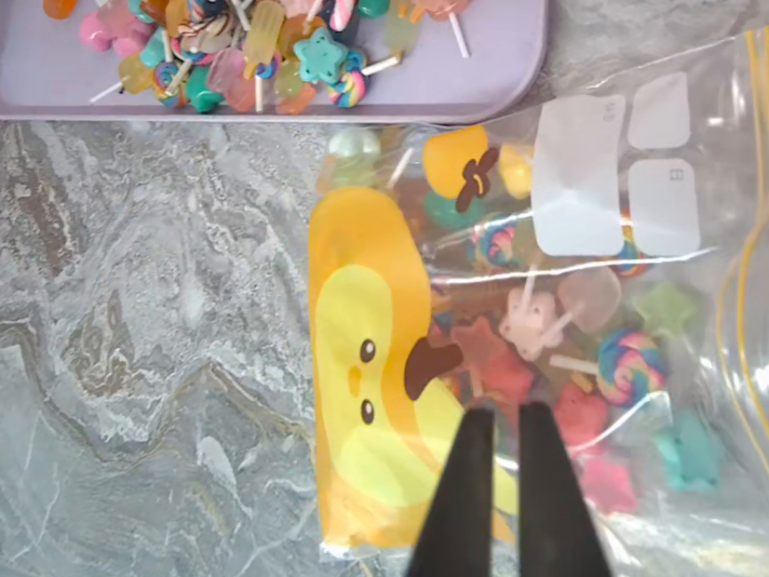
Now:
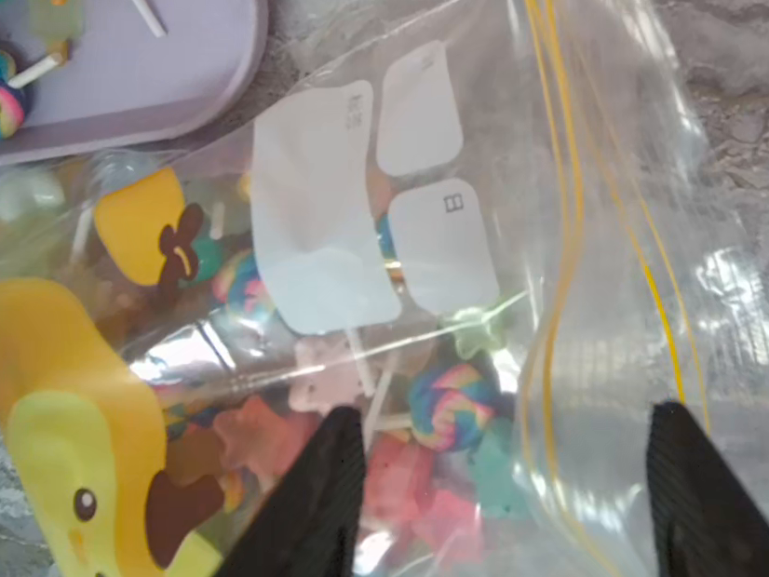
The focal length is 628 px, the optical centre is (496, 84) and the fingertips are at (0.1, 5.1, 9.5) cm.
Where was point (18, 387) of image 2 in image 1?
[339, 260]
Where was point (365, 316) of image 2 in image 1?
[596, 247]
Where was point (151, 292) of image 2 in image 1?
[449, 204]
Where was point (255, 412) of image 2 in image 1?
[482, 329]
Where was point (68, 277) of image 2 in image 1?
[391, 190]
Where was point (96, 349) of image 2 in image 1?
[401, 241]
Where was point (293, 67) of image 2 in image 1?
[551, 93]
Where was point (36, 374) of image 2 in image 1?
[354, 253]
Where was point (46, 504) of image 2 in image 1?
[333, 352]
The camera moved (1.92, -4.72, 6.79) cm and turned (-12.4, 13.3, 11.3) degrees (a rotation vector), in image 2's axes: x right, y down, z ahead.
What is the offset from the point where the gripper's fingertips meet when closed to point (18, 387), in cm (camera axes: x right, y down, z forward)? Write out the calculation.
Match in image 1: (339, 260)
Lens distortion: small
Without the rotation = (339, 260) rotated by (12.4, -13.3, -11.3) degrees = (210, 171)
Shift in y = 171 - 387 = -216 px
Pixels from centre = 171 - 84 = 87 px
Depth = (focal length · move down - pixels from centre · move ahead) / shift = (628 · (-4.72) - 87 · 6.79) / (-216) = (-2964.16 - 590.73) / (-216) = -3554.89 / (-216) = 16.5 cm
Right of the camera ≈ -12.6 cm
Down from the camera ≈ 7.4 cm
From the fingertips = (right, down, depth) - fingertips = (-12.6, 7.4, 16.5) - (0.1, 5.1, 9.5) = (-12.7, 2.3, 7.0) cm
Between the fingers? no
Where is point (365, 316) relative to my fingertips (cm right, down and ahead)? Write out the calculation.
Match in image 1: (596, 247)
Lens distortion: small
Without the rotation = (596, 247) rotated by (12.4, -13.3, -11.3) degrees = (464, 99)
Shift in y = 99 - 316 = -217 px
Pixels from centre = 99 - 84 = 15 px
Depth = (focal length · move down - pixels from centre · move ahead) / shift = (628 · (-4.72) - 15 · 6.79) / (-217) = (-2964.16 - 101.85) / (-217) = -3066.01 / (-217) = 14.1 cm
Right of the camera ≈ -2.9 cm
Down from the camera ≈ 4.9 cm
From the fingertips = (right, down, depth) - fingertips = (-2.9, 4.9, 14.1) - (0.1, 5.1, 9.5) = (-3.0, -0.2, 4.6) cm
Between the fingers? no
